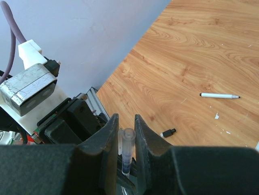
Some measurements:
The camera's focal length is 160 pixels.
The nearer to the camera, of the surface at x=135, y=17 and the loose black cap at x=167, y=132, is the loose black cap at x=167, y=132.
Between the white pen at x=219, y=95 and the desk at x=210, y=40, the one closer to the camera is the white pen.
Of the surface at x=162, y=35 and the surface at x=149, y=133, the camera is closer to the surface at x=149, y=133.
Of the surface at x=104, y=132 and the surface at x=253, y=129, the more distant from the viewpoint is the surface at x=253, y=129.
The estimated depth of the surface at x=156, y=95 from the camera is 49 centimetres.
The segment joining the white pen at x=219, y=95 and the surface at x=104, y=132 has a length of 35 centimetres.
The surface at x=199, y=46 is at a depth of 47 centimetres.
Measured in 3D, the distance from the desk at x=210, y=40 to the loose black cap at x=167, y=132 is 29 centimetres.
